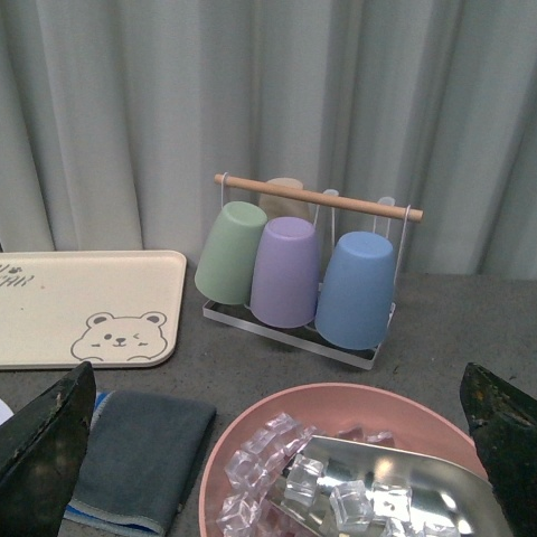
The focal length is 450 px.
[request] How deep is the pink bowl at (247, 436) relative to the fingertips, in the gripper's pointing direction? Tell me briefly.
[reply] About 149 millimeters, forward only.
